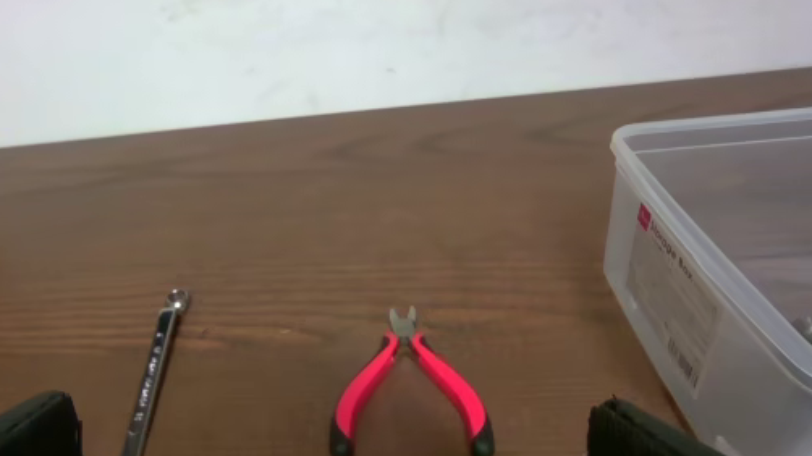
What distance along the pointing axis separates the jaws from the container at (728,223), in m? 0.236
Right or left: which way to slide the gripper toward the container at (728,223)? right
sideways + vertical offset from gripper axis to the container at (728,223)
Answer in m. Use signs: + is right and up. 0.254, -0.067
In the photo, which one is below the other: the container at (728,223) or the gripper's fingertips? the gripper's fingertips
